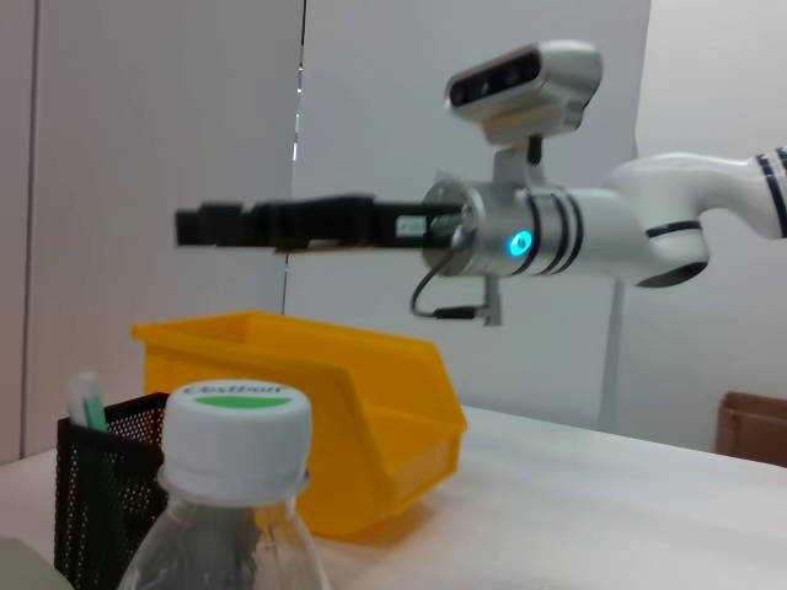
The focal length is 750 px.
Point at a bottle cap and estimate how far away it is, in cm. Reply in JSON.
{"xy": [236, 441], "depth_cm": 15.2}
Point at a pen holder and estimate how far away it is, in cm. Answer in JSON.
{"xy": [111, 500], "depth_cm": 34.5}
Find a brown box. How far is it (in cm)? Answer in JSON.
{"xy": [753, 420], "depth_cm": 210.2}
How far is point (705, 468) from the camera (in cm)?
72.8
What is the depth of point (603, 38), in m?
0.82
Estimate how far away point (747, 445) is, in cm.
211.2
